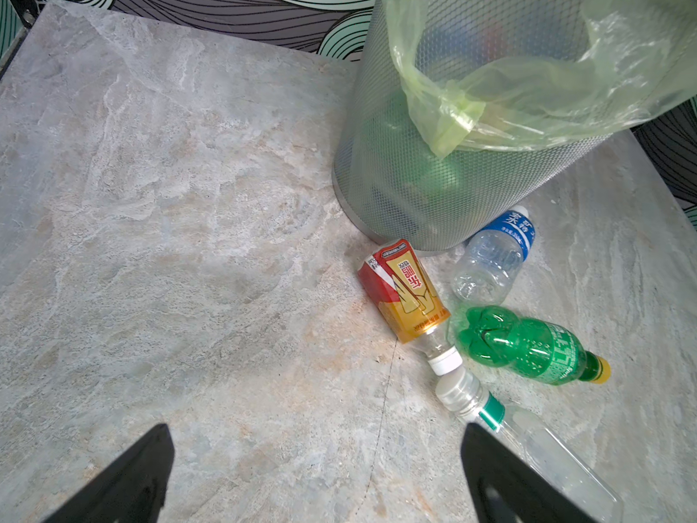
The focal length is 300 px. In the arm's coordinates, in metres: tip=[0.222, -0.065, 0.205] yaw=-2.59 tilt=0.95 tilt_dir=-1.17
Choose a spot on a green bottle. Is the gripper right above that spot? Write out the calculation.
Green bottle: at (538, 349)
Spot straight below the gripper: (268, 430)
Error right in the picture ~ 0.261 m
Error up in the picture ~ 0.066 m
Picture right, in the arm's axes = (cos(yaw), sin(yaw)) = (cos(-2.59), sin(-2.59)) = (-0.852, -0.524)
Picture up, in the arm's axes = (-sin(yaw), cos(yaw)) = (0.524, -0.852)
Move = error right * picture right + error up * picture up = 0.261 * (-0.852, -0.524) + 0.066 * (0.524, -0.852) = (-0.188, -0.193) m
Target = tip + move = (0.222, -0.065) + (-0.188, -0.193) = (0.034, -0.258) m
Distance to move = sqrt((-0.188)**2 + (-0.193)**2) = 0.269 m
Lined up (within 0.02 m)? 0.269 >= 0.02, so no
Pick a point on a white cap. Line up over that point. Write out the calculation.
White cap: at (446, 362)
Spot straight below the gripper: (268, 430)
Error right in the picture ~ 0.166 m
Error up in the picture ~ 0.054 m
Picture right, in the arm's axes = (cos(yaw), sin(yaw)) = (cos(-2.59), sin(-2.59)) = (-0.852, -0.524)
Picture up, in the arm's axes = (-sin(yaw), cos(yaw)) = (0.524, -0.852)
Move = error right * picture right + error up * picture up = 0.166 * (-0.852, -0.524) + 0.054 * (0.524, -0.852) = (-0.113, -0.133) m
Target = tip + move = (0.222, -0.065) + (-0.113, -0.133) = (0.109, -0.198) m
Distance to move = sqrt((-0.113)**2 + (-0.133)**2) = 0.175 m
Lined up before the move (within 0.02 m)? 0.175 >= 0.02, so no
